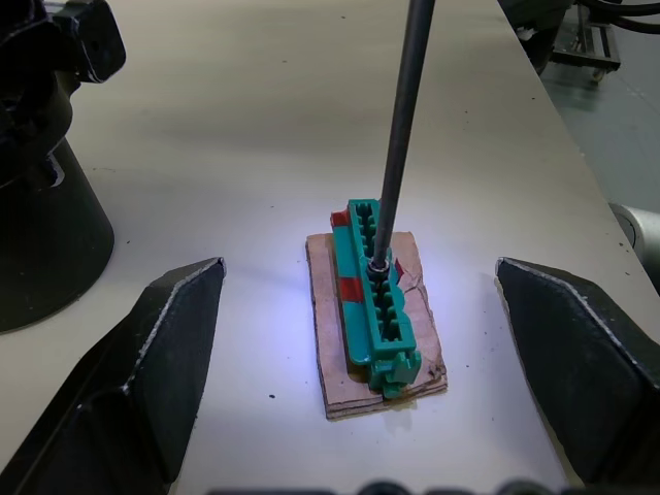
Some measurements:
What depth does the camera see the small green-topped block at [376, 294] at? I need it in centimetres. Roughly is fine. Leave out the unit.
9

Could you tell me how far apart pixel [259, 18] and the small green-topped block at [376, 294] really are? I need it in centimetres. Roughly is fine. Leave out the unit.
21

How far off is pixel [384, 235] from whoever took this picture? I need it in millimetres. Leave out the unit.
86

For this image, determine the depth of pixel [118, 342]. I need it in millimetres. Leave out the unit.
65

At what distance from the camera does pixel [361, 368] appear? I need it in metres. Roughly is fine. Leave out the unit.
0.09

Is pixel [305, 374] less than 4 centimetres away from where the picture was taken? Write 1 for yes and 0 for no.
0

